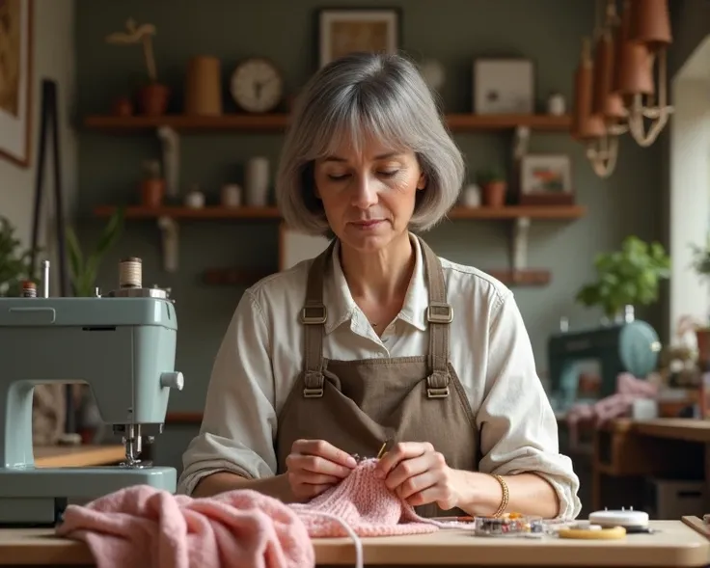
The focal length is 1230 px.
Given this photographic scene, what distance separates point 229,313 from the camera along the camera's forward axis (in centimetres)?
558

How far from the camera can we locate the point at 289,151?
200 centimetres

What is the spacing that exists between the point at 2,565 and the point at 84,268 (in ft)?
12.7

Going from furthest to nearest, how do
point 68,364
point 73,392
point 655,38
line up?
point 73,392, point 655,38, point 68,364

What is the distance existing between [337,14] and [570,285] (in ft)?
5.35

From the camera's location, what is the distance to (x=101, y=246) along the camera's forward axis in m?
4.99

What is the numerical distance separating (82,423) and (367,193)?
132 inches

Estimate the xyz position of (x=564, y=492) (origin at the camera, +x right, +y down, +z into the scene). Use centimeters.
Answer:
(31, 31, 183)

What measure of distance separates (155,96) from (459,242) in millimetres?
1515

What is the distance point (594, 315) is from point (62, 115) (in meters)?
2.56

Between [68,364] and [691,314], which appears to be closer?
[68,364]

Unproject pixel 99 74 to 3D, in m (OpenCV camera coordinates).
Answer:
(-1.18, -0.97, 5.68)

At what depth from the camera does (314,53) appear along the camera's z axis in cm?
565

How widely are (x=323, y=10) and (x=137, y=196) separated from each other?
47.5 inches

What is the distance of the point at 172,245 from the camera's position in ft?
18.2

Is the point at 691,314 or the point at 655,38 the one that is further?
the point at 691,314

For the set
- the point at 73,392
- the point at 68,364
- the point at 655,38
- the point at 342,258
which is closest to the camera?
the point at 68,364

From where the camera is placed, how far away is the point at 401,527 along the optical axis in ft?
4.68

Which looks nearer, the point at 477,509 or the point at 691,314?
the point at 477,509

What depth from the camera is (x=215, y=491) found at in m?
1.83

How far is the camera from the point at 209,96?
547cm

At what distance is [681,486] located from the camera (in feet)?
12.6

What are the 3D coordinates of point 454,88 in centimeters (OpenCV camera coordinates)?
(46, -90, 561)
